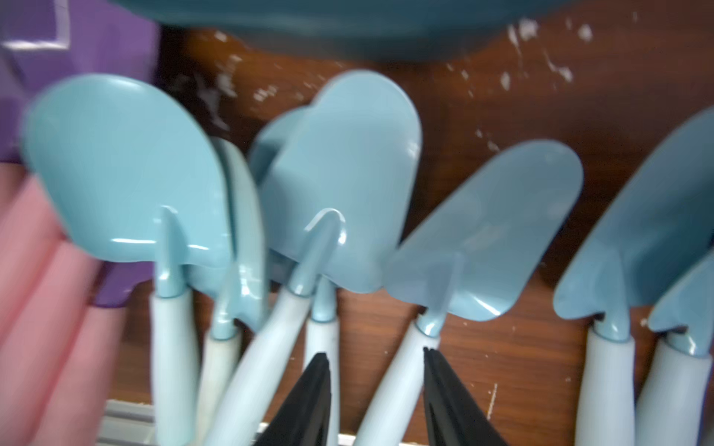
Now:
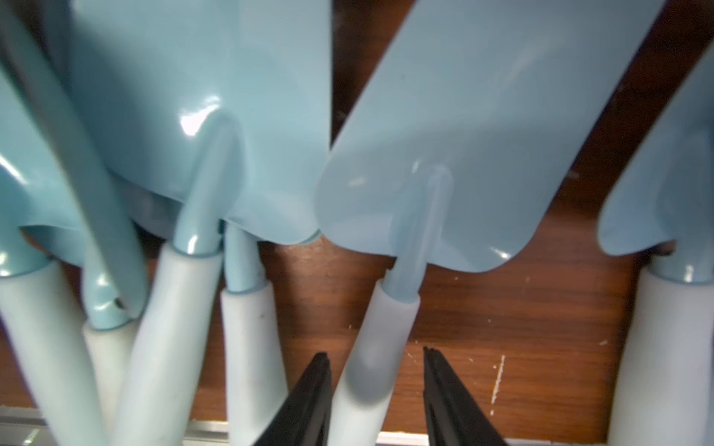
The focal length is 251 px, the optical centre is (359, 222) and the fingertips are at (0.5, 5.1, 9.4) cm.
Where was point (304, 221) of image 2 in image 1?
[373, 280]
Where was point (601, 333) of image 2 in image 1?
[565, 372]
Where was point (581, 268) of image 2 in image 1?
[551, 324]
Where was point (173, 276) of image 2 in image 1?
[285, 307]
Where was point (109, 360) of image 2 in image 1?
[218, 361]
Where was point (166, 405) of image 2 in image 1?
[260, 398]
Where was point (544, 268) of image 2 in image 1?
[526, 322]
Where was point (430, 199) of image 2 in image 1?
[450, 273]
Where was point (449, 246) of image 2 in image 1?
[461, 302]
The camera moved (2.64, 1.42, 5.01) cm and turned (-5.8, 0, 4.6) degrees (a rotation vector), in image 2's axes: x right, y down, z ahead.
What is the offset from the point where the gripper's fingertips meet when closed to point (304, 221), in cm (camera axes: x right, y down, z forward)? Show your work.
Same point in image 1: (373, 280)
Lens distortion: small
Without the rotation = (373, 280) rotated by (5.8, 0, -4.6) degrees = (376, 253)
Shift in x = 376 - 304 = 72 px
Pixels from centre = 376 - 359 = 17 px
Depth = (focal length * move right - pixels from centre * move ahead) / shift = (251 * 2.64 - 17 * 5.01) / 72 = (662.64 - 85.17) / 72 = 577.47 / 72 = 8.0 cm
Right of the camera = (x - centre x) * depth / focal length = (304 - 359) * 8.0 / 251 = -1.8 cm
Down from the camera = (y - centre y) * depth / focal length = (221 - 222) * 8.0 / 251 = 0.0 cm
Offset = (right, down, depth) - fingertips = (-1.8, 0.0, 8.0) - (0.5, 5.1, 9.4) = (-2.3, -5.1, -1.4) cm
Between the fingers? no
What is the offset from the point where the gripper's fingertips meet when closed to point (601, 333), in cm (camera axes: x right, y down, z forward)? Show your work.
Same point in image 1: (565, 372)
Lens distortion: small
Without the rotation = (565, 372) rotated by (5.8, 0, -4.6) degrees = (565, 324)
Shift in x = 565 - 601 = -36 px
Pixels from centre = 565 - 359 = 206 px
Depth = (focal length * move right - pixels from centre * move ahead) / shift = (251 * 2.64 - 206 * 5.01) / (-36) = (662.64 - 1032.06) / (-36) = -369.42 / (-36) = 10.3 cm
Right of the camera: about 10.0 cm
Down from the camera: about 4.2 cm
Offset = (right, down, depth) - fingertips = (10.0, 4.2, 10.3) - (0.5, 5.1, 9.4) = (9.5, -0.9, 0.9) cm
Between the fingers? no
